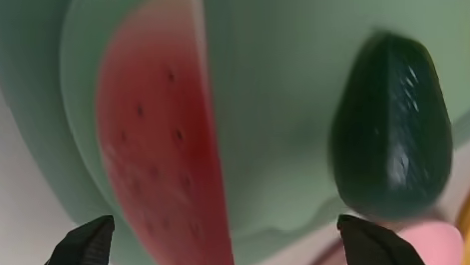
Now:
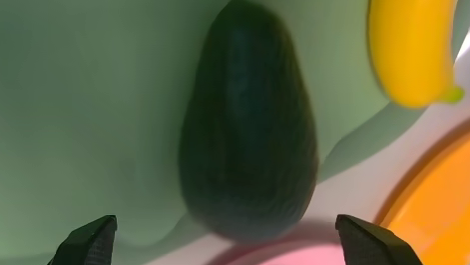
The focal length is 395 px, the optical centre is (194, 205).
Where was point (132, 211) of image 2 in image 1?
[283, 204]
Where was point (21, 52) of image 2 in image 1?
[222, 85]
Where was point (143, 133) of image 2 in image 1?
[298, 139]
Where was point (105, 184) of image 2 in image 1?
[266, 183]
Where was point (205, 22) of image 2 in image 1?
[352, 45]
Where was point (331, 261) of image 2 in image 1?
[436, 239]
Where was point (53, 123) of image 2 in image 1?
[237, 137]
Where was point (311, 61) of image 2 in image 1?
hidden
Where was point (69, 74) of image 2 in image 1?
[252, 98]
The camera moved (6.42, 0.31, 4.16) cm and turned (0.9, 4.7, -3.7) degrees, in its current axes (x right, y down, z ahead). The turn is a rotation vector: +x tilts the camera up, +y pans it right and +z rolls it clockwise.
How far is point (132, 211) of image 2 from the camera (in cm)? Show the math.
Same point in image 1: (283, 204)
Lens distortion: small
With the camera's turn undone = (283, 204) rotated by (-0.9, -4.7, 3.7) degrees = (249, 215)
Shift in x = 249 - 132 = 117 px
Pixels from centre = 249 - 194 = 55 px
Depth = (focal length · move right - pixels from centre · move ahead) / shift = (395 · 6.42 - 55 · 4.16) / 117 = (2535.9 - 228.8) / 117 = 2307.1 / 117 = 19.7 cm
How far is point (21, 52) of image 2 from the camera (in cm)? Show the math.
Same point in image 1: (222, 85)
Lens distortion: small
With the camera's turn undone = (222, 85) rotated by (-0.9, -4.7, 3.7) degrees = (197, 93)
Shift in x = 197 - 21 = 176 px
Pixels from centre = 197 - 194 = 3 px
Depth = (focal length · move right - pixels from centre · move ahead) / shift = (395 · 6.42 - 3 · 4.16) / 176 = (2535.9 - 12.48) / 176 = 2523.42 / 176 = 14.3 cm
